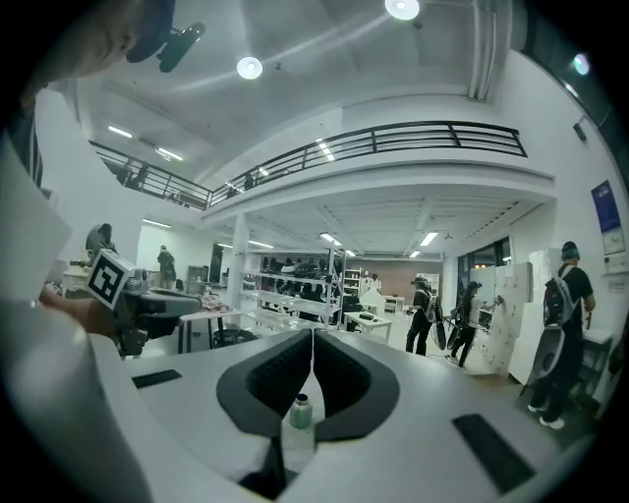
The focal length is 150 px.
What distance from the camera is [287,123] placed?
3054 mm

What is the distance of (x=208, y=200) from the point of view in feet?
14.64

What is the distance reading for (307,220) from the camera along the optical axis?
376.4cm

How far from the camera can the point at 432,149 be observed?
1.28 metres

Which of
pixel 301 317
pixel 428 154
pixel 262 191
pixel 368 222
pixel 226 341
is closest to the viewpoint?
pixel 428 154

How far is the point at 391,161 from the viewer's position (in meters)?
1.52

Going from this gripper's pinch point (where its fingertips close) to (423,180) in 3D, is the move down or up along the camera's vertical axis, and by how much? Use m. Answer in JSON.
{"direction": "up", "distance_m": 0.962}

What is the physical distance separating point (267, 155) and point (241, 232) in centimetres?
328.0

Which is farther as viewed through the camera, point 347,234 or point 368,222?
point 347,234

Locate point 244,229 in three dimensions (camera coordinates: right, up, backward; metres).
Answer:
(-1.531, 0.605, -3.018)

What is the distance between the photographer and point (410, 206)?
2.44m

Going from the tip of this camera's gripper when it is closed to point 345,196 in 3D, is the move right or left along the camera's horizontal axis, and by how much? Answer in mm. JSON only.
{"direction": "right", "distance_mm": 443}

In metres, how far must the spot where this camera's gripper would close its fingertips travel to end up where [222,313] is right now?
1.66

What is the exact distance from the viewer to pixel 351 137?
7.220ft

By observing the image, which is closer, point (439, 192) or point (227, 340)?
point (439, 192)

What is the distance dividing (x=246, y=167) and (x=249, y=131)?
6.068 feet

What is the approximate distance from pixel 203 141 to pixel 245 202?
3.58 metres

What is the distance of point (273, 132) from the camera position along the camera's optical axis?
335.9 cm

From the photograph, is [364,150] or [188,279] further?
[188,279]

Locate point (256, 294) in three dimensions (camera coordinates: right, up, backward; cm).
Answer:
(-117.6, -74.0, -281.5)

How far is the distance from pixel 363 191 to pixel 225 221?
3.64 meters

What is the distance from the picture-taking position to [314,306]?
7.440ft

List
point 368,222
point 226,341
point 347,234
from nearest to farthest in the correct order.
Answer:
point 226,341
point 368,222
point 347,234

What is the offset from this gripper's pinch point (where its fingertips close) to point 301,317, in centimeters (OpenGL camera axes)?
(-28.5, -124.5, -294.2)

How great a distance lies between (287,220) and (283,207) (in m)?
1.40

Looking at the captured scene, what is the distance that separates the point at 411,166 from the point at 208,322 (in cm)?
325.7

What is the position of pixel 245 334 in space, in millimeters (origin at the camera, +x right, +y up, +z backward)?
(-1132, -1257, -2134)
